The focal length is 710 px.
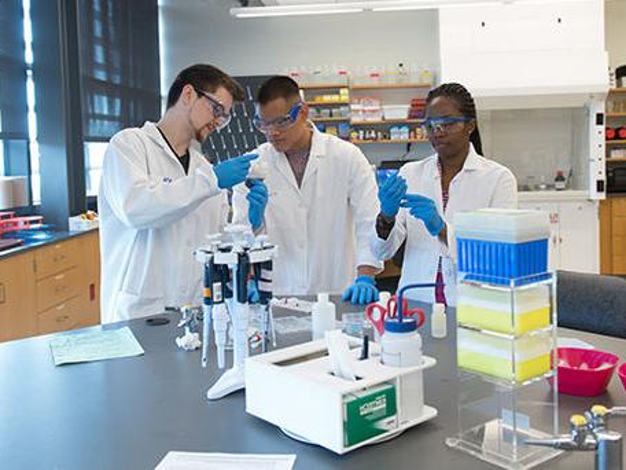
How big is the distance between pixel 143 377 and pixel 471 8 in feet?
19.5

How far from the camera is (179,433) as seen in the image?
49.9 inches

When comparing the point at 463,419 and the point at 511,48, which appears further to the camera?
the point at 511,48

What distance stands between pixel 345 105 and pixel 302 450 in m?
6.35

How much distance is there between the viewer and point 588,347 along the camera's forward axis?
1.64 metres

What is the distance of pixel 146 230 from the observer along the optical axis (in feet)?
8.10

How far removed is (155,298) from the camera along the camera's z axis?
8.11 ft

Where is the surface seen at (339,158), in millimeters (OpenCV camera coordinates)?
(107, -304, 2845)

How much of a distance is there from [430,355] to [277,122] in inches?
49.7

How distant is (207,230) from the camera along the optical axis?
264 centimetres

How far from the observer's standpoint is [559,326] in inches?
83.8

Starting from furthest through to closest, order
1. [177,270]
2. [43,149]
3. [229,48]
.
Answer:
[229,48] > [43,149] > [177,270]

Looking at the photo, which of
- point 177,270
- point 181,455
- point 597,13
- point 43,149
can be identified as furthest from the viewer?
point 597,13

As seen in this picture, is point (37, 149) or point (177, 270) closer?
point (177, 270)

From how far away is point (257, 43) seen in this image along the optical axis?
773 centimetres

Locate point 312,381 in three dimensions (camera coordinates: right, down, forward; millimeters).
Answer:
(-1, 241, 1173)

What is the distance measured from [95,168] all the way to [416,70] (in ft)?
11.1

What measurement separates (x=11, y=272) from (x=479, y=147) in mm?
2545

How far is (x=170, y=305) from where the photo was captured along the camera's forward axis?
2.44 m

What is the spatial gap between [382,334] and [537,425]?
31 centimetres

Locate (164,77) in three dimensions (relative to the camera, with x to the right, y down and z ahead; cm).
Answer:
(-166, -175, 792)

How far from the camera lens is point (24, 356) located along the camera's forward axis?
5.88 feet

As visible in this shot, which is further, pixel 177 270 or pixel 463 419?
pixel 177 270
